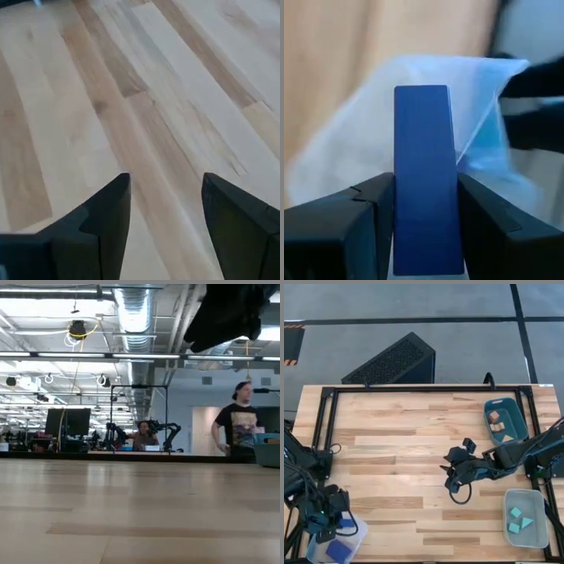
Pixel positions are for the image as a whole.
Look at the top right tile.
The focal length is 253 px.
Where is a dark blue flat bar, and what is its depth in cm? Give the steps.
Position in the image: (425, 163)
Edge pixels: (395, 180), (457, 180)
Span in pixels = 457 - 395 = 62 px
Actual span ≈ 2.3 cm
Depth = focal length * actual span / span in pixels = 253 * 2.3 / 62 = 9.4 cm
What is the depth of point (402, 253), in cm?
8.6
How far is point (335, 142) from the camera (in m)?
0.228
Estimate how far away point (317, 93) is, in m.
0.216
